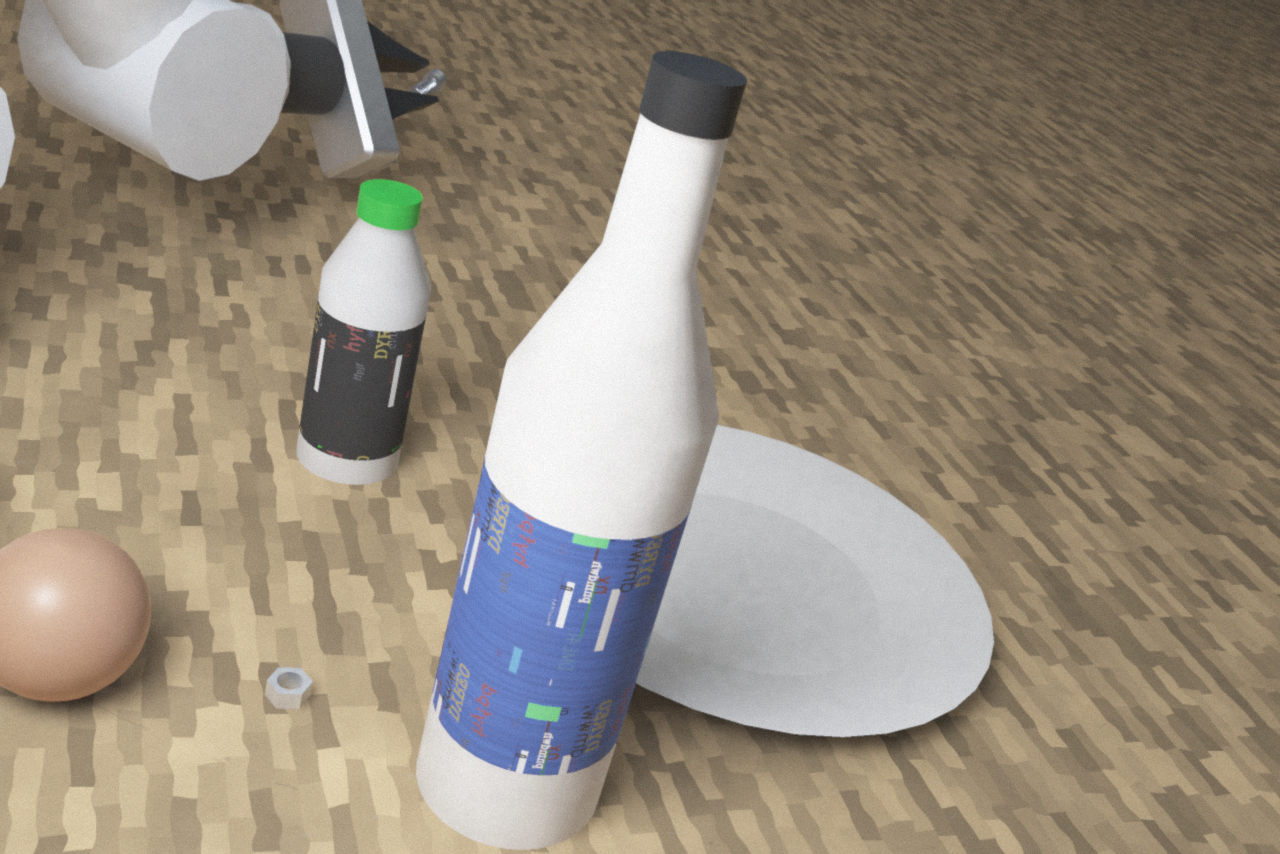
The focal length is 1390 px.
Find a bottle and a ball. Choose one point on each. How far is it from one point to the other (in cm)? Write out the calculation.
Bottle: pixel (584, 493), depth ≈ 45.6 cm
Ball: pixel (68, 614), depth ≈ 51.0 cm
Difference in the image plane ≈ 19.7 cm
Depth difference = 51.0 - 45.6 = 5.4 cm
Straight-line distance = √(difference in the image plane² + depth difference²) = √(19.7² + 5.4²) = 20.4 cm
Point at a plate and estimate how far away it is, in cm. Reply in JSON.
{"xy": [813, 601], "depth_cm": 72.6}
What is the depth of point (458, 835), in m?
0.537
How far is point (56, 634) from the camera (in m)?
0.509
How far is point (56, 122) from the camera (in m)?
1.027
